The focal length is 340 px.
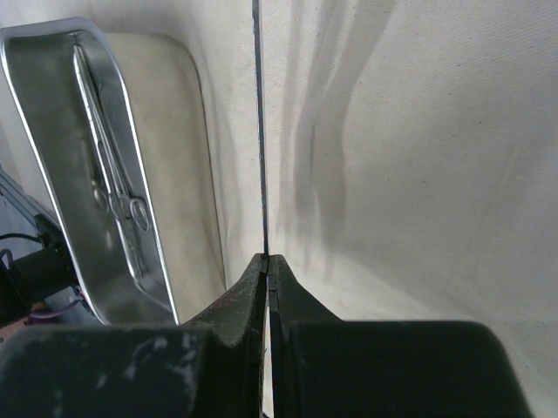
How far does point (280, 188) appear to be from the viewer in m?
0.162

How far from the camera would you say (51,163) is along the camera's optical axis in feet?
0.862

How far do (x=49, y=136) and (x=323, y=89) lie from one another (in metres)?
0.232

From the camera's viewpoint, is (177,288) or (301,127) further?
(177,288)

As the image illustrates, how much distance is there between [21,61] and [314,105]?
21.7cm

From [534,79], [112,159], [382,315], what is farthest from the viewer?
[112,159]

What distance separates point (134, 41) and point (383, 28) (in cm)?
10.4

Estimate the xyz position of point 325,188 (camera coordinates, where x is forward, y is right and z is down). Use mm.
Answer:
(145, 20, -10)

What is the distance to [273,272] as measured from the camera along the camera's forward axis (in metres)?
0.115

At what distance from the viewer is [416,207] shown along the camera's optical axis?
0.122 m

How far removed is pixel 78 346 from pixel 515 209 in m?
0.115

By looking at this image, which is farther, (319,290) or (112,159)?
(112,159)

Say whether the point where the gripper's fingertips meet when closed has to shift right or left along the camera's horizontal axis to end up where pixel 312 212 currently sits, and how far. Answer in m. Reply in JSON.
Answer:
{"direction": "right", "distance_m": 0.019}

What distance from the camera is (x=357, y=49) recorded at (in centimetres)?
11.4

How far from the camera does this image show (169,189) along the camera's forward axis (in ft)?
0.558

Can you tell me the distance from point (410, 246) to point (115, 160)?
9.05 inches

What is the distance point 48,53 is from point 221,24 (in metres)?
0.161

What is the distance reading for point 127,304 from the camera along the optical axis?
32.0 centimetres

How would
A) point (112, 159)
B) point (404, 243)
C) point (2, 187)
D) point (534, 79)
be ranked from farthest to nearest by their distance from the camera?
point (2, 187)
point (112, 159)
point (404, 243)
point (534, 79)

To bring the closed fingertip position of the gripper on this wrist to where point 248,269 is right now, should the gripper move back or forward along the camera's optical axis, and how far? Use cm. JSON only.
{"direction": "back", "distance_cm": 3.1}

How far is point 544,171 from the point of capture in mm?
94

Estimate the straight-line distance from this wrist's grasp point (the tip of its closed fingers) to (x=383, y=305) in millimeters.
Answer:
54

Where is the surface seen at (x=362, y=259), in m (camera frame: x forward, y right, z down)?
(0.147, 0.036, 0.020)

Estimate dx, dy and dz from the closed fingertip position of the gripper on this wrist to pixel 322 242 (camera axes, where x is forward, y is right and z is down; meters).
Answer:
(0.010, 0.024, -0.006)

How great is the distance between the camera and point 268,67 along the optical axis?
0.458 ft

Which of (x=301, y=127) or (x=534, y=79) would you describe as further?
(x=301, y=127)

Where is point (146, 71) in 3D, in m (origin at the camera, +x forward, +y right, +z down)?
(0.147, -0.058, -0.061)
